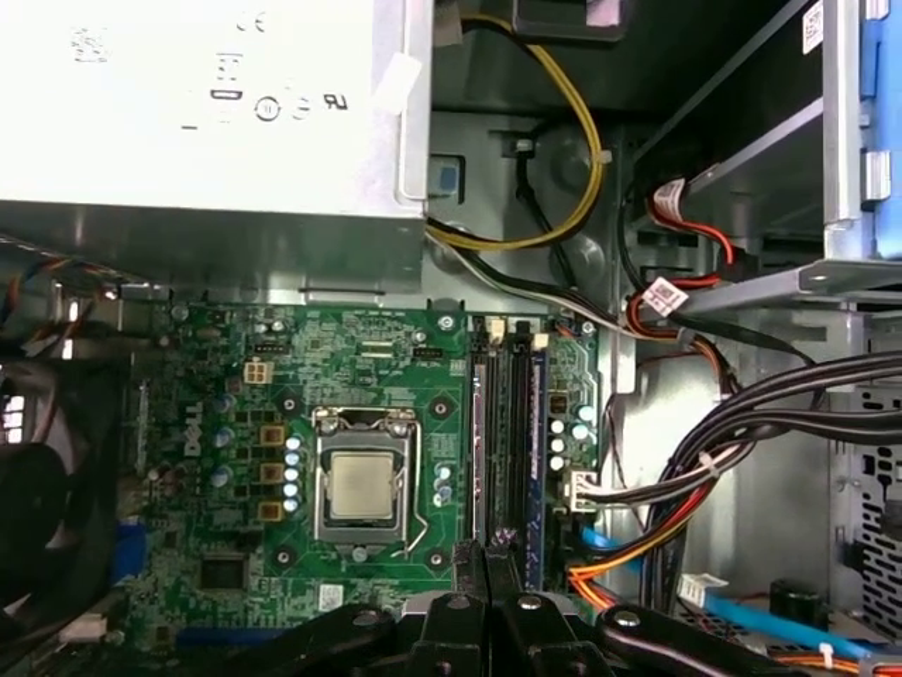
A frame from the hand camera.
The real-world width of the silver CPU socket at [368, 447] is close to 5 centimeters.
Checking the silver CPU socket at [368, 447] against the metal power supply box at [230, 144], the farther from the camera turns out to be the silver CPU socket.
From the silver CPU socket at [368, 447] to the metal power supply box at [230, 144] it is 17 centimeters.
